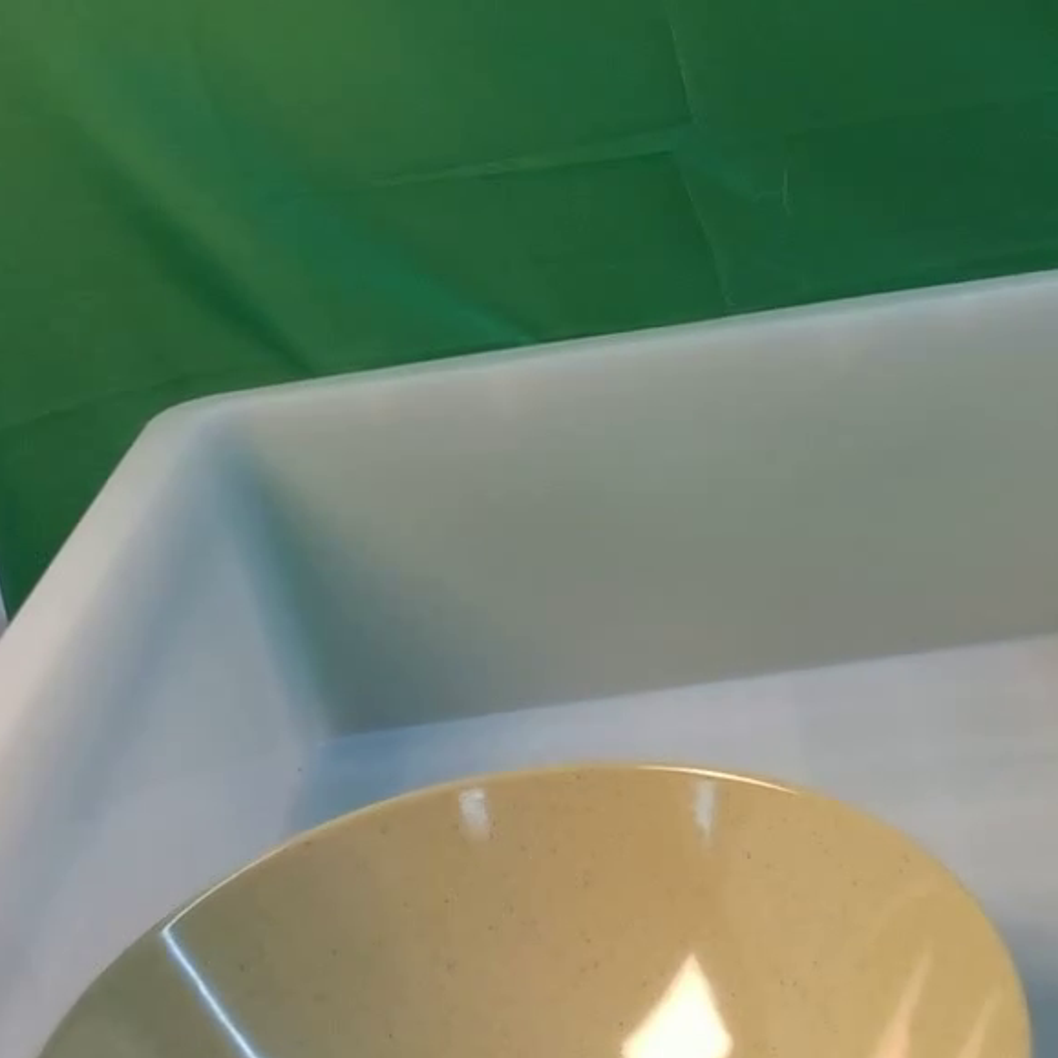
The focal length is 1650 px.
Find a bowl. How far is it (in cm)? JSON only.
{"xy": [565, 956], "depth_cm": 45.1}
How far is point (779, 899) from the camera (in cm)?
43.7
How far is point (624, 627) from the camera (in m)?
0.686
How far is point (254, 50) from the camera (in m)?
0.656
